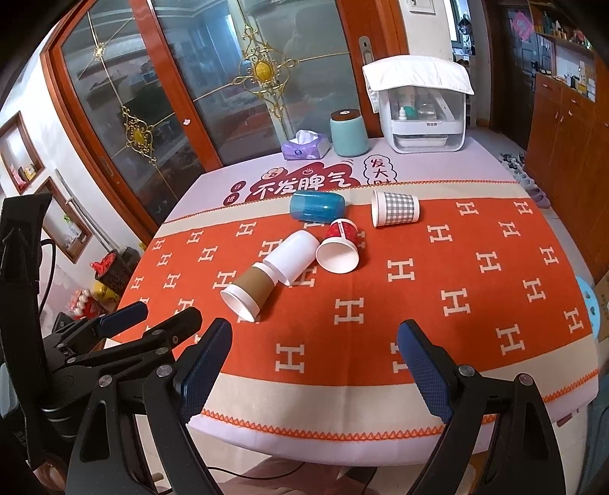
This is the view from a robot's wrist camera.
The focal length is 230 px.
If an editor dragged the two together until they overlapped, respecting occlusion by depth, which of the teal jar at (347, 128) or the white cup at (292, 256) would get covered?
The teal jar
Should I advise someone starting from the teal jar to search to the left in the image for the brown-sleeved paper cup at (246, 296)?
Yes
If this photo were flipped upside down, would the red cup at (337, 255) appear above the teal jar?
Yes
If the photo were rotated 180 degrees, would the teal jar be to the right or left of the brown-sleeved paper cup at (246, 296)?
Left
If depth keying removed only the more distant of the brown-sleeved paper cup at (246, 296) and the teal jar, would the teal jar stay in the picture?
No
